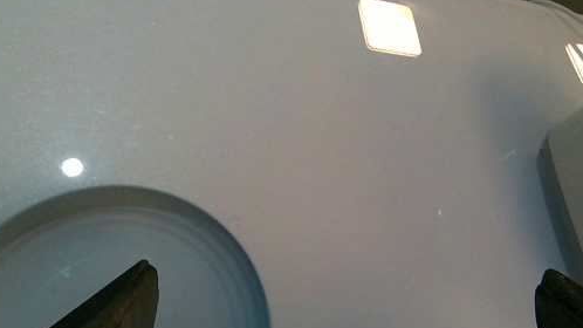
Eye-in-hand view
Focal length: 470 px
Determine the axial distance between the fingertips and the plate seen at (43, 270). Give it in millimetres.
The plate seen at (43, 270) is 156 mm ahead.

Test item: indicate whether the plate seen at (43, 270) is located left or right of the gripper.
Left, no doubt.

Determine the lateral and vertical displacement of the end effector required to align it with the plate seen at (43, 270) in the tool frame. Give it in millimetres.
It's 176 mm to the left and 130 mm down.

